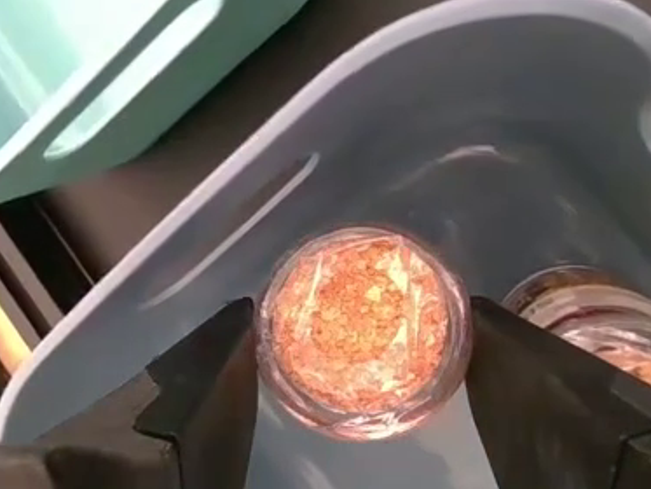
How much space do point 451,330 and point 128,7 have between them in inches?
5.53

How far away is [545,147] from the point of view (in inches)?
5.64

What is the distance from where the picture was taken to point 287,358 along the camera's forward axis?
9.8 cm

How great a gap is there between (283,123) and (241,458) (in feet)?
0.174

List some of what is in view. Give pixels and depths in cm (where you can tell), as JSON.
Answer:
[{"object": "small glass jar", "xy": [363, 329]}, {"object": "blue tray", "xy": [561, 105], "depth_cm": 10.9}]

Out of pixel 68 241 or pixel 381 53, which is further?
pixel 68 241

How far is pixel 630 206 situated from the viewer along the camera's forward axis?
132 millimetres

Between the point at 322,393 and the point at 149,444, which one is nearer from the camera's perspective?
the point at 149,444

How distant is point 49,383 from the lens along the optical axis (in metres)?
0.111

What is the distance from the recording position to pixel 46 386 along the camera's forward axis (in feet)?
0.364

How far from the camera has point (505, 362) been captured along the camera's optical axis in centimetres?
8.4

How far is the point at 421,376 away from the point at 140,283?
54 mm

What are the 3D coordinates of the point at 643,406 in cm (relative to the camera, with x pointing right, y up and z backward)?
(3.6, -1.8, -6.6)

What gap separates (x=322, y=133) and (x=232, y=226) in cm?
2.8

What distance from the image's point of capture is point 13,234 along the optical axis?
181 millimetres

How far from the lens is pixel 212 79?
0.152m

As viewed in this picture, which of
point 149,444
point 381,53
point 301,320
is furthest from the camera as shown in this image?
point 301,320

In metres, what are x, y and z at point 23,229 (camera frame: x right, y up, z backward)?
(-0.101, 0.005, -0.184)
